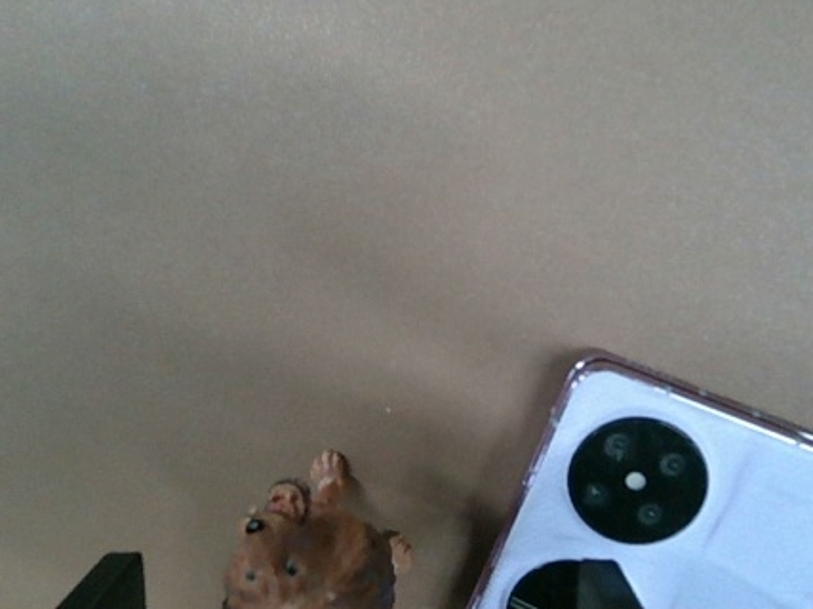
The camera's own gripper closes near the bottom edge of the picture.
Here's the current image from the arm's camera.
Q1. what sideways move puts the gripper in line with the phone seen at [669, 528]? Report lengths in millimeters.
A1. Right by 70 mm.

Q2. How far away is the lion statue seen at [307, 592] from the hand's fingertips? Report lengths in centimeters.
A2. 3.7 cm.

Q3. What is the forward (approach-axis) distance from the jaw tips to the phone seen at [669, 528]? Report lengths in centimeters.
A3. 0.7 cm.

